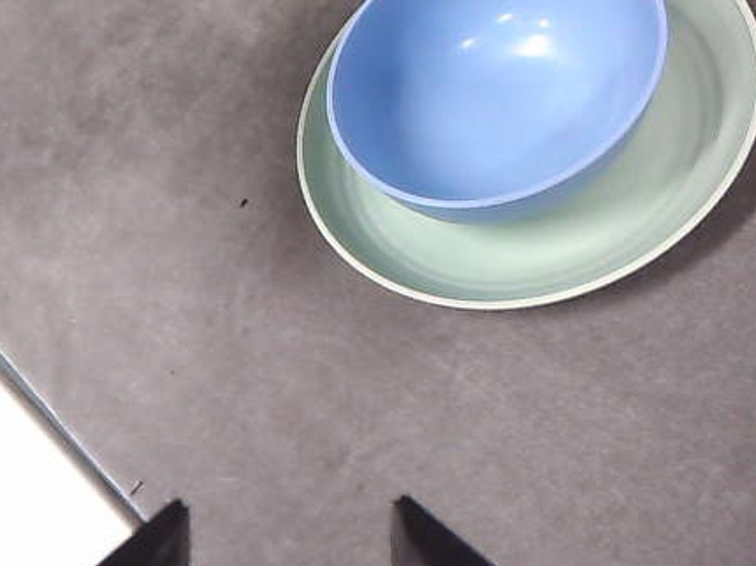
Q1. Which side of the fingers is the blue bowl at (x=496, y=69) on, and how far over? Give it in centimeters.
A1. For the blue bowl at (x=496, y=69): 9.9 centimeters to the right.

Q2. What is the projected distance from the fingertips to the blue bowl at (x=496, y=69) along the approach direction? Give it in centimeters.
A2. Looks like 29.1 centimeters.

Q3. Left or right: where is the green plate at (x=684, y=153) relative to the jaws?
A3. Pretty sure it's right.

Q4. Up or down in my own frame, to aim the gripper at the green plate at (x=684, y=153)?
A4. In the gripper frame, the vertical direction toward the green plate at (x=684, y=153) is up.

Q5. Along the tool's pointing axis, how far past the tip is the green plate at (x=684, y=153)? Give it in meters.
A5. 0.237 meters forward.

